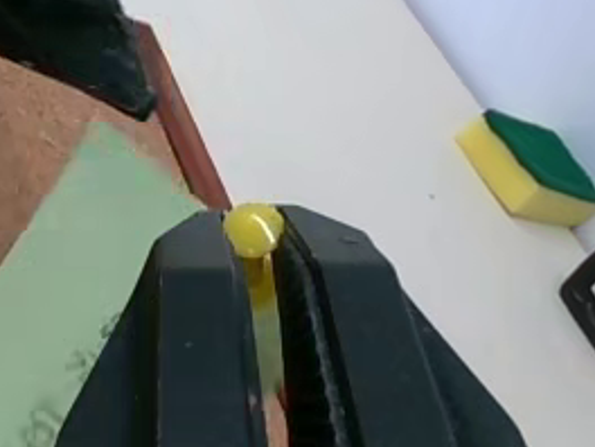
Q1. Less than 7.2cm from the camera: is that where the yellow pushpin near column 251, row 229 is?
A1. no

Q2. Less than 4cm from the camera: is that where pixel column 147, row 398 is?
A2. no

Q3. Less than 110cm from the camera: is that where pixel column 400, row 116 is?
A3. yes

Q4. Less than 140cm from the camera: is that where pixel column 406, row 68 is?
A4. yes

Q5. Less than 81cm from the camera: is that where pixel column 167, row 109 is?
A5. yes

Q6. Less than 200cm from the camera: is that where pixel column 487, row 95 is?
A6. yes

